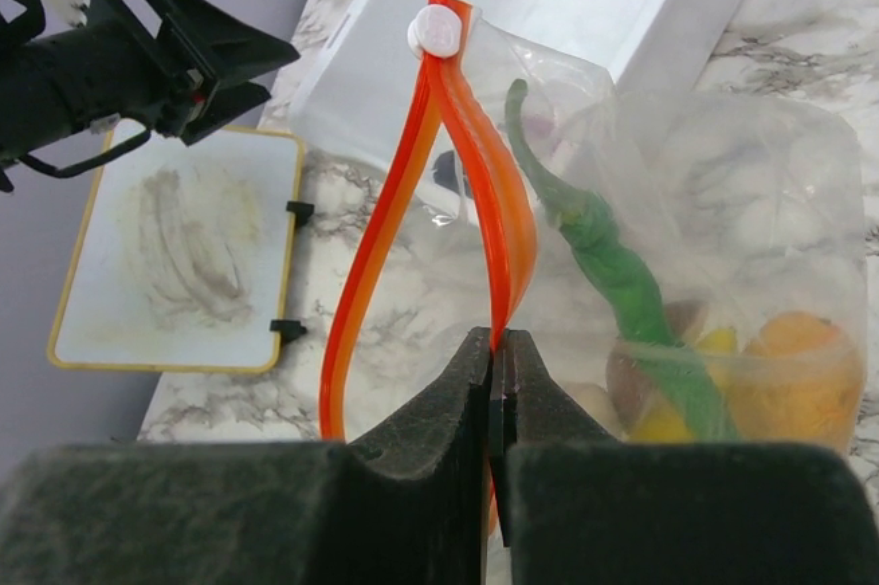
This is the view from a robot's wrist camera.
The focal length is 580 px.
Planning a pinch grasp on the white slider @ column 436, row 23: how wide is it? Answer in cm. roughly 1.5 cm
